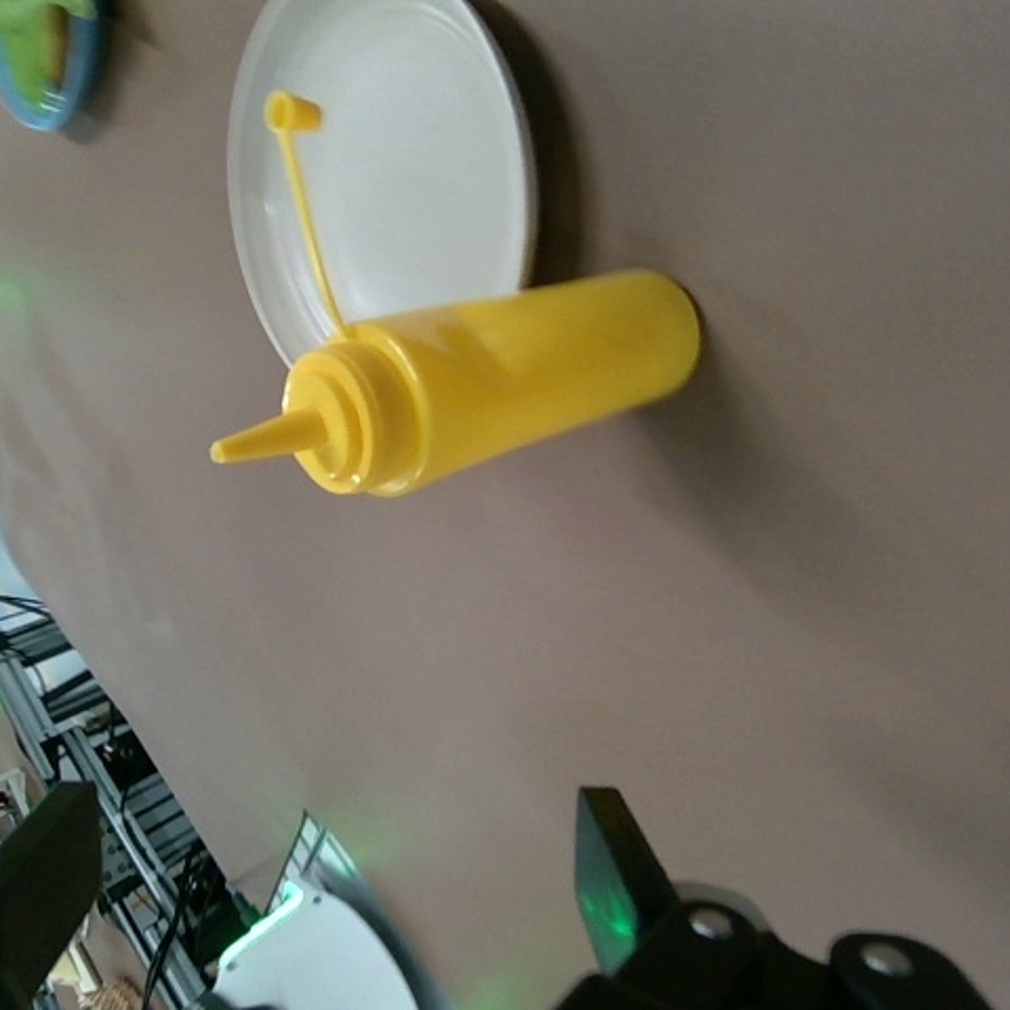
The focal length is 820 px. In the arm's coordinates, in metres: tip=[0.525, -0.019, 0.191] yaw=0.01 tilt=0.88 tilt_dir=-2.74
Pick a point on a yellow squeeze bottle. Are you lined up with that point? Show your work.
Yellow squeeze bottle: at (419, 394)
Going straight down, the gripper lands at: (773, 526)
Offset right in the picture ≈ -0.041 m
Offset up in the picture ≈ 0.064 m
Picture right, in the arm's axes = (cos(yaw), sin(yaw)) = (cos(0.01), sin(0.01)) = (1.000, 0.010)
Picture up, in the arm's axes = (-sin(yaw), cos(yaw)) = (-0.010, 1.000)
Move = offset right * picture right + offset up * picture up = -0.041 * (1.000, 0.010) + 0.064 * (-0.010, 1.000) = (-0.042, 0.064) m
New position = tip + move = (0.525, -0.019) + (-0.042, 0.064) = (0.483, 0.045) m
Length of the move = sqrt((-0.042)^2 + 0.064^2) = 0.077 m
Lined up (within 0.02 m)? 0.077 >= 0.02, so no
